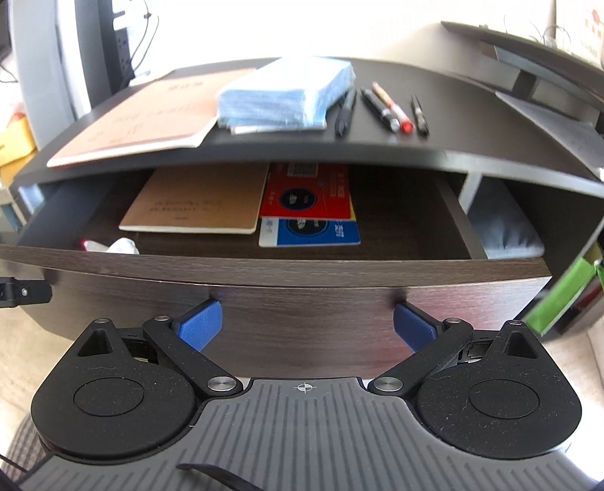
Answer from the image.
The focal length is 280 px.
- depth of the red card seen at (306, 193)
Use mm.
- Approx. 390 millimeters
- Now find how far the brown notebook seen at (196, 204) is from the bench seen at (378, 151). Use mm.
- Approx. 233 millimeters
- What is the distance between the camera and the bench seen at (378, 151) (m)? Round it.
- Approx. 0.22 meters
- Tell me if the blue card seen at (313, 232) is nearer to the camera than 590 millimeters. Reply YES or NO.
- YES
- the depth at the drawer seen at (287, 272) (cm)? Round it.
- Approx. 12 centimeters
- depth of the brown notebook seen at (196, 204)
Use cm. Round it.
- Approx. 34 centimeters
